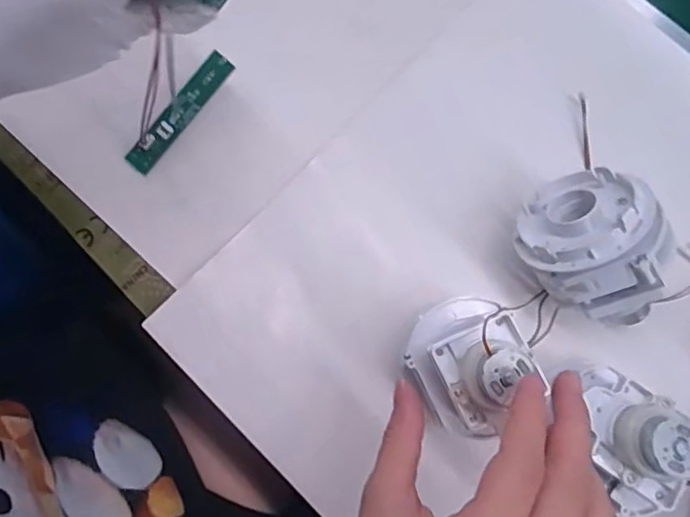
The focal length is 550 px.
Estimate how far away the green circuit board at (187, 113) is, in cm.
34.0
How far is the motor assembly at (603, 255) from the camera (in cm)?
30.1
